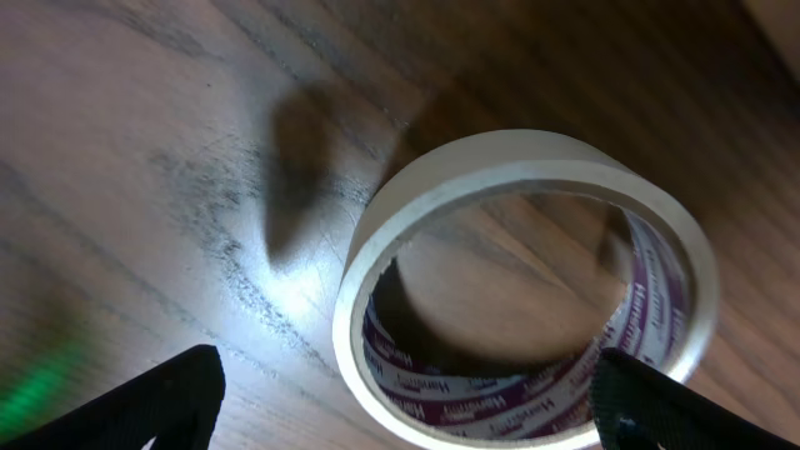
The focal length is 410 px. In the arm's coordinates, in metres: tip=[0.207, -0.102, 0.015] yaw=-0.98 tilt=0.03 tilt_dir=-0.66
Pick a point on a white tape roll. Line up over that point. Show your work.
White tape roll: pixel (520, 411)
Where the gripper would land: (398, 300)
Error right in the picture ≈ 0.037 m
Error up in the picture ≈ -0.031 m
Picture right, in the arm's axes = (cos(yaw), sin(yaw)) = (cos(-0.98), sin(-0.98)) = (0.557, -0.830)
Picture up, in the arm's axes = (-sin(yaw), cos(yaw)) = (0.830, 0.557)
Move = error right · picture right + error up · picture up = 0.037 · (0.557, -0.830) + (-0.031) · (0.830, 0.557) = (-0.005, -0.048) m
Goal = tip + move = (0.207, -0.102) + (-0.005, -0.048) = (0.202, -0.150) m
Distance to move = √((-0.005)² + (-0.048)²) = 0.048 m
Lined up to begin with (within 0.02 m)? 0.048 ≥ 0.02, so no
